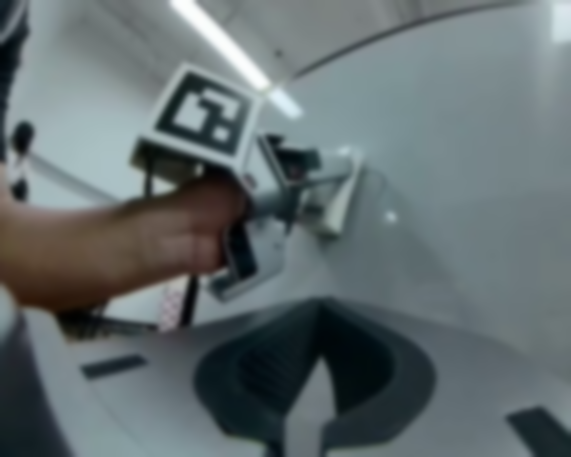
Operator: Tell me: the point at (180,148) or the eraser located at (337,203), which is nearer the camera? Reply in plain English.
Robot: Of the point at (180,148) and the eraser located at (337,203), nearest the camera position is the point at (180,148).
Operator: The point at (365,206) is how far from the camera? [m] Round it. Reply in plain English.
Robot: Relative to the camera, the point at (365,206) sits at a depth of 0.22 m.
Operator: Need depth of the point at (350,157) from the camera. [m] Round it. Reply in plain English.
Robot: The depth at the point at (350,157) is 0.22 m.
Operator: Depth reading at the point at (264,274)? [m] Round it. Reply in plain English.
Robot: The depth of the point at (264,274) is 0.16 m.
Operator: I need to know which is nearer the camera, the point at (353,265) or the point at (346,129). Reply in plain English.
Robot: In the depth comparison of the point at (353,265) and the point at (346,129), the closer one is the point at (353,265).
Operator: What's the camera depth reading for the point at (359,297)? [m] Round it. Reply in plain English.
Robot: The picture puts the point at (359,297) at a depth of 0.20 m.
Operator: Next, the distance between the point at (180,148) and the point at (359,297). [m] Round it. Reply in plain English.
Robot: The vector from the point at (180,148) to the point at (359,297) has a length of 0.21 m.
